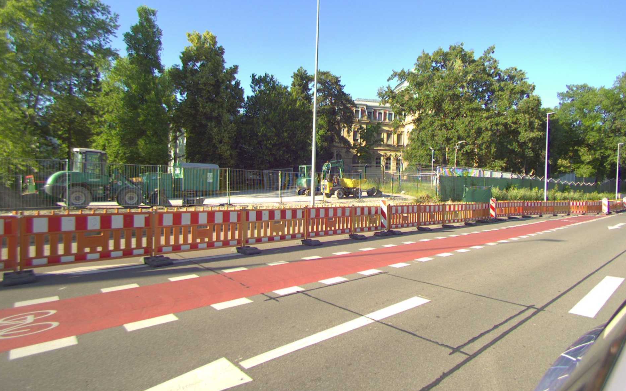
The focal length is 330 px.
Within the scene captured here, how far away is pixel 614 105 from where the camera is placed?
175 ft

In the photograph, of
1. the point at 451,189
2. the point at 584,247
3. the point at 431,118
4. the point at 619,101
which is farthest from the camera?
the point at 619,101

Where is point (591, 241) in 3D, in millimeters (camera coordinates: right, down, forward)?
(9220, 1405, 10432)

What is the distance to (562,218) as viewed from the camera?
19.7 meters

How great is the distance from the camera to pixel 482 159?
4499 cm

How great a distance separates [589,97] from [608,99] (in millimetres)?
2782

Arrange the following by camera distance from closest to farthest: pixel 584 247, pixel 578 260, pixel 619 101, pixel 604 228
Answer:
pixel 578 260 → pixel 584 247 → pixel 604 228 → pixel 619 101

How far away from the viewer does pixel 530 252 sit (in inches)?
333

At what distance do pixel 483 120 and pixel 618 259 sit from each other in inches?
1673

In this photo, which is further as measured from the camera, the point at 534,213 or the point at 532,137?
the point at 532,137

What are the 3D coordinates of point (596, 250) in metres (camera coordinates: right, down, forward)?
(7.91, 1.41, 8.80)

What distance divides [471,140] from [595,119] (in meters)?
30.1

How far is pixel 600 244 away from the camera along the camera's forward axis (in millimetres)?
9834

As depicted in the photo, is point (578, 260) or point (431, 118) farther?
point (431, 118)

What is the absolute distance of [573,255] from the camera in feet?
26.3

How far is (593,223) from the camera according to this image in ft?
54.9

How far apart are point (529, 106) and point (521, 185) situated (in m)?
17.2

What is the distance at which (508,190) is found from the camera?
1089 inches

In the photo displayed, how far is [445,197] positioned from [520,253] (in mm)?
15351

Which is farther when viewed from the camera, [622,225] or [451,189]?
[451,189]

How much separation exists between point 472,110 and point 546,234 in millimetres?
38540

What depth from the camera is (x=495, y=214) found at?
741 inches

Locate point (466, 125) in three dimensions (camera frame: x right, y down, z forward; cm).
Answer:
(2159, -889, 4300)
